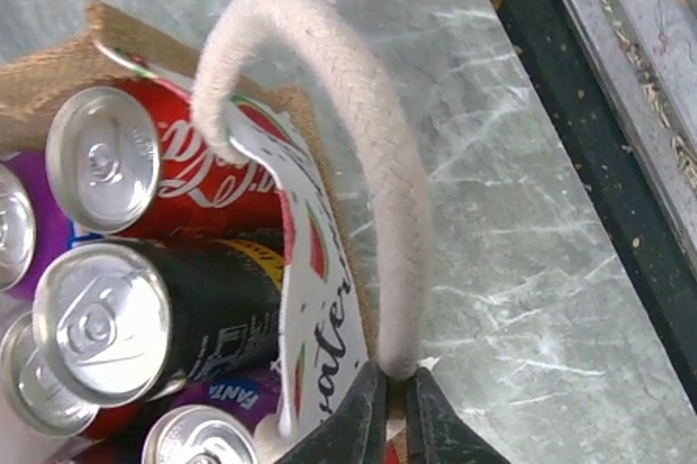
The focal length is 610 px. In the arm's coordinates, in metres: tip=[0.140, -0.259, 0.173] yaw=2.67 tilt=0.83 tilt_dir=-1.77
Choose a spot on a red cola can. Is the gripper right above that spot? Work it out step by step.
Red cola can: at (132, 169)
Spot straight below the gripper: (411, 382)
Offset right in the picture ~ -0.118 m
Offset up in the picture ~ 0.062 m
Picture right, in the arm's axes = (cos(yaw), sin(yaw)) = (cos(2.67), sin(2.67)) = (-0.891, 0.454)
Picture up, in the arm's axes = (-sin(yaw), cos(yaw)) = (-0.454, -0.891)
Move = offset right * picture right + offset up * picture up = -0.118 * (-0.891, 0.454) + 0.062 * (-0.454, -0.891) = (0.077, -0.109) m
New position = tip + move = (0.140, -0.259) + (0.077, -0.109) = (0.217, -0.368) m
Distance to move = sqrt(0.077**2 + (-0.109)**2) = 0.133 m
Lined up (within 0.02 m)? 0.133 >= 0.02, so no
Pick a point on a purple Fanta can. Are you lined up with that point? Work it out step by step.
Purple Fanta can: at (249, 394)
Spot straight below the gripper: (411, 382)
Offset right in the picture ~ -0.081 m
Offset up in the picture ~ -0.021 m
Picture right, in the arm's axes = (cos(yaw), sin(yaw)) = (cos(2.67), sin(2.67)) = (-0.891, 0.454)
Picture up, in the arm's axes = (-sin(yaw), cos(yaw)) = (-0.454, -0.891)
Move = offset right * picture right + offset up * picture up = -0.081 * (-0.891, 0.454) + (-0.021) * (-0.454, -0.891) = (0.082, -0.018) m
New position = tip + move = (0.140, -0.259) + (0.082, -0.018) = (0.222, -0.277) m
Distance to move = sqrt(0.082**2 + (-0.018)**2) = 0.084 m
Lined up (within 0.02 m)? 0.084 >= 0.02, so no
